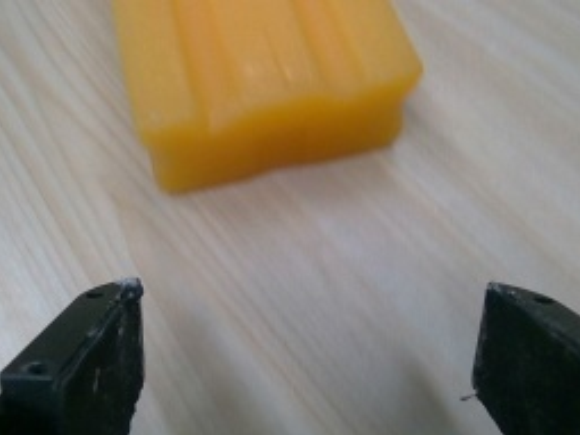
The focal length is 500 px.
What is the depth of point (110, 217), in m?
0.14
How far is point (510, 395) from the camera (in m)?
0.09
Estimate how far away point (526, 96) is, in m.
0.15
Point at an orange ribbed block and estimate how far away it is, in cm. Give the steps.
Position in the image: (269, 83)
Edge pixels: (130, 95), (403, 95)
Size in pixels = 403 - 130 = 273 px
Actual size ≈ 6.7 cm
Distance = focal length * actual size / size in pixels = 500 * 6.7 / 273 = 12.3 cm
